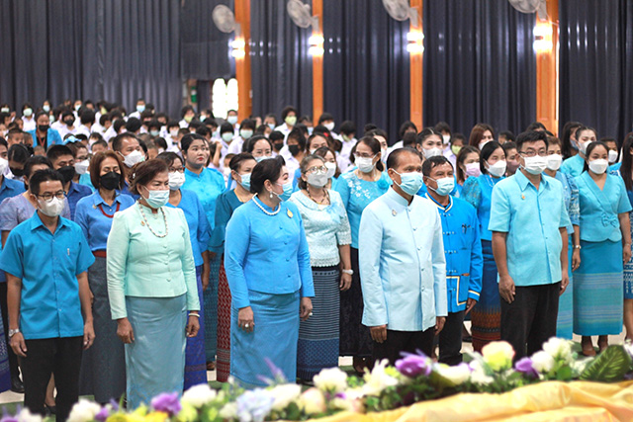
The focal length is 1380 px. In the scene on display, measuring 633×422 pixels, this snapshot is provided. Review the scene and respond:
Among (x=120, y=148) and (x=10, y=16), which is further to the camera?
(x=10, y=16)

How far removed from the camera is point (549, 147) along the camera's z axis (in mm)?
9306

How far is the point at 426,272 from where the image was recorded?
6.47 metres

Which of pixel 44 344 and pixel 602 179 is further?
pixel 602 179

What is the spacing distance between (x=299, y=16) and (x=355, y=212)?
15.3 m

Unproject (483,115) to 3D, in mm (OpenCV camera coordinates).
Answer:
(2467, -1420, 20451)

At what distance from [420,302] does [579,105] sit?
11.5 meters

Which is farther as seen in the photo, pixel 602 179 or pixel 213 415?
pixel 602 179

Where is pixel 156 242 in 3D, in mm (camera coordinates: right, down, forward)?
(-760, 151, 6574)

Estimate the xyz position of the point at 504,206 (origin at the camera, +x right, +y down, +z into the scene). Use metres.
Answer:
(1.00, -0.03, 7.34)

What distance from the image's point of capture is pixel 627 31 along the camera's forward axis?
16.5m

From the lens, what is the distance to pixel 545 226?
7.39 meters

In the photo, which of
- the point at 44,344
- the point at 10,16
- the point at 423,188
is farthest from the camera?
the point at 10,16

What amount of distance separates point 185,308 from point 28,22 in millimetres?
25665

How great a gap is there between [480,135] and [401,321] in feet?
17.0

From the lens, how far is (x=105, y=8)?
106 ft

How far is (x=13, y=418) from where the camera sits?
3.44m

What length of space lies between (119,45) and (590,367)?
29.0 m

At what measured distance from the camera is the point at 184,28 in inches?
1326

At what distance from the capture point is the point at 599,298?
9554 mm

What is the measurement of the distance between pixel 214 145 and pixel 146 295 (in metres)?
8.16

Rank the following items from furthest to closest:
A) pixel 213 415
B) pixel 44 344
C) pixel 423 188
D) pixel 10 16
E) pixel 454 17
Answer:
pixel 10 16, pixel 454 17, pixel 423 188, pixel 44 344, pixel 213 415

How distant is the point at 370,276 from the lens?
6.35 m
